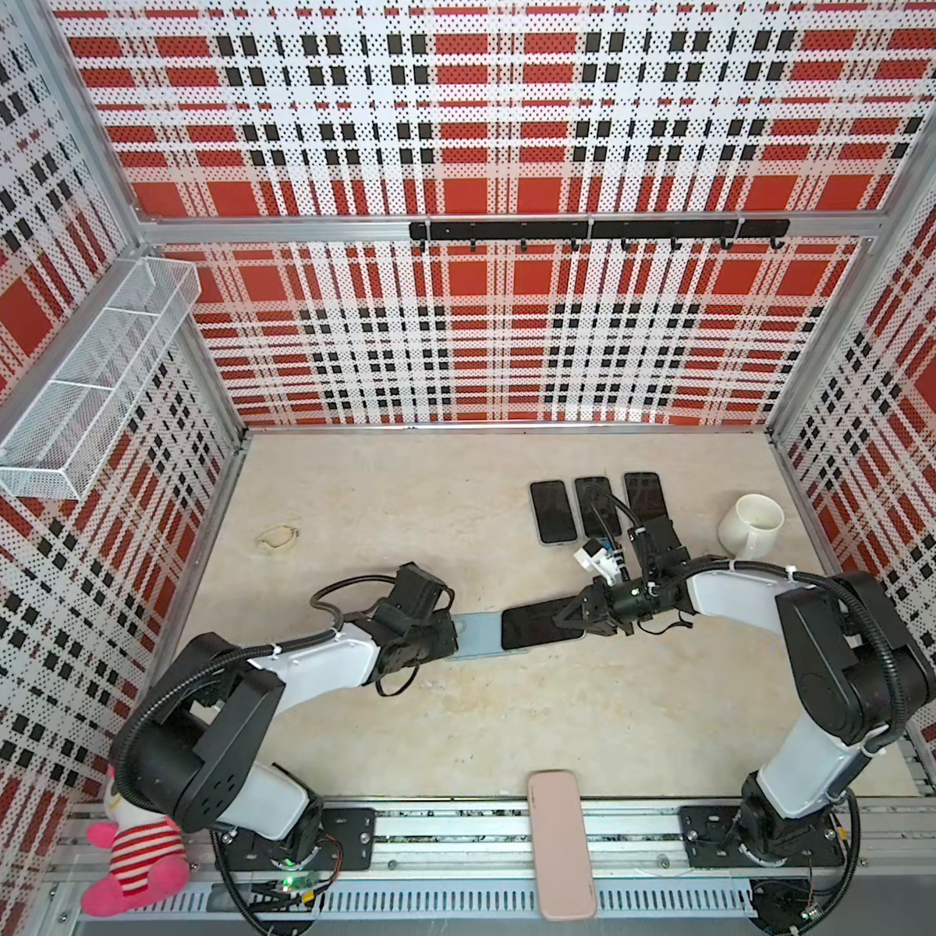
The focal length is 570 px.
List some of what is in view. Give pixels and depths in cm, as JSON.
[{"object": "blue case", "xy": [553, 512], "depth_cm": 108.1}, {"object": "white wire basket", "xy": [61, 434], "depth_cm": 70.8}, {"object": "aluminium base rail", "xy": [437, 863], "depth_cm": 74.4}, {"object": "pink phone on rail", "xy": [564, 867], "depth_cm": 71.1}]
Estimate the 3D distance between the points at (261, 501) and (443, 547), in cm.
37.9
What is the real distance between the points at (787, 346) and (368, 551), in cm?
89.9
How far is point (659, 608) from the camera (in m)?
0.80
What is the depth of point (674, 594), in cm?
72.3
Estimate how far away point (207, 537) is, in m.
1.11
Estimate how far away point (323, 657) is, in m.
0.56
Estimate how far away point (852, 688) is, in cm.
47.7
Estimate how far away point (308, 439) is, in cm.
123.6
